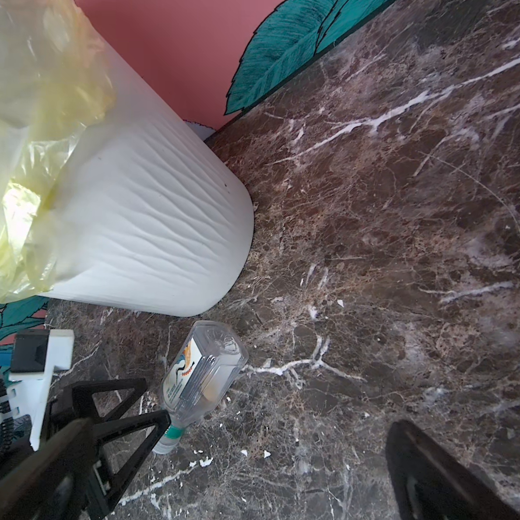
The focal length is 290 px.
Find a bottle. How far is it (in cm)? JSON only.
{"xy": [211, 360], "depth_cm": 29.9}
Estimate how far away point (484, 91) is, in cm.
26.9
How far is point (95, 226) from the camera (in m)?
0.24
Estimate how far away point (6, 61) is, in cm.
16.9
